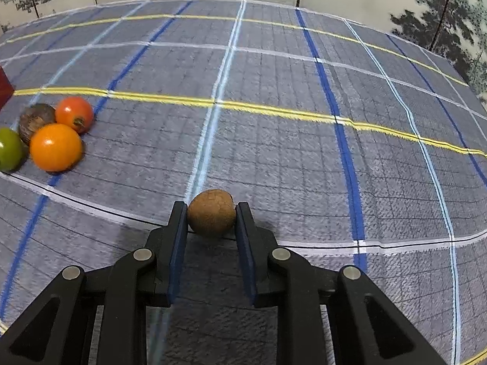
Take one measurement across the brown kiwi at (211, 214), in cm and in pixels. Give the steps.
Real size ≈ 2.4 cm
Opposite edges: (209, 189), (213, 238)
Size in pixels = √((213 − 209)² + (238 − 189)²) = 49 px
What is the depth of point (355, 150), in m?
0.160
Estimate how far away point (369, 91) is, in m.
0.213
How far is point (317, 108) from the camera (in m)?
0.192
